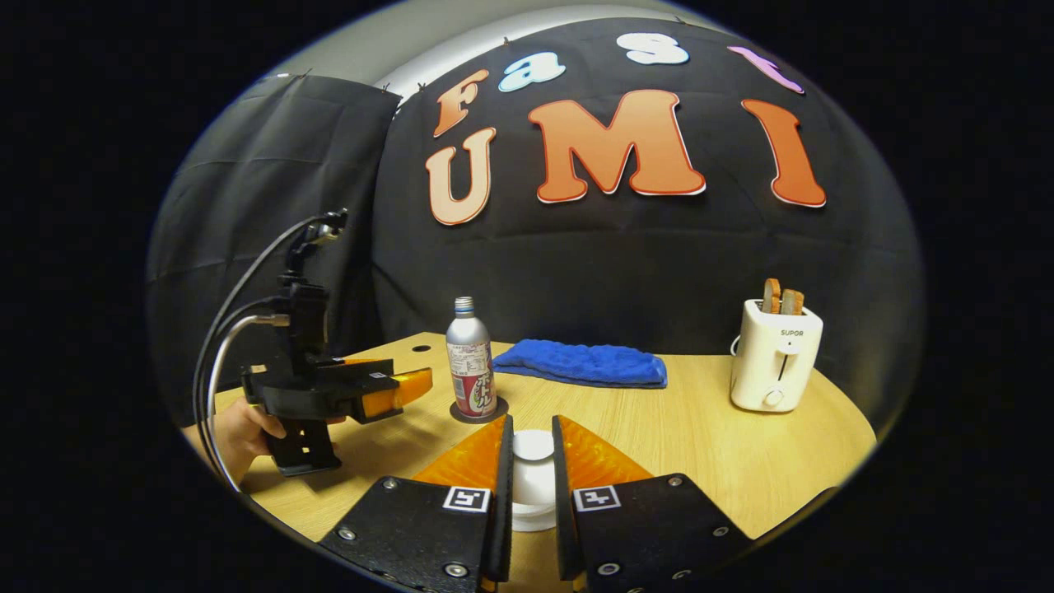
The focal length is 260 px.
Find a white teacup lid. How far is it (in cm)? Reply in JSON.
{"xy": [533, 495], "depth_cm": 8.4}
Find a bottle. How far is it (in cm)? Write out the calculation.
Position in the image: (471, 357)
Edge pixels: (449, 361), (491, 357)
Size in the image = sqrt((491 - 449)**2 + (361 - 357)**2) = 42 px
Actual size ~ 5.9 cm
Distance from the camera = focal length * actual size / size in the image = 260 * 5.9 / 42 = 36.5 cm
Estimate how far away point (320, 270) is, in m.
0.791
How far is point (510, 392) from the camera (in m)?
0.478
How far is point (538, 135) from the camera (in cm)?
56.8
